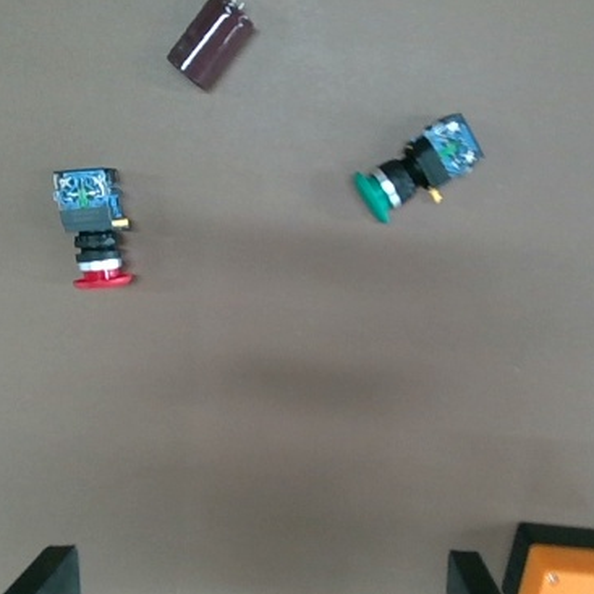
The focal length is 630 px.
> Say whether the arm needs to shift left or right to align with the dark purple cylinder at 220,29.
Left.
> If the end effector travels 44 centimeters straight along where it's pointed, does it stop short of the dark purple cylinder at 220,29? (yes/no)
No.
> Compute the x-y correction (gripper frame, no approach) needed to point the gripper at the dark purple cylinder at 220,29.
4.1 centimeters to the left, 21.8 centimeters up.
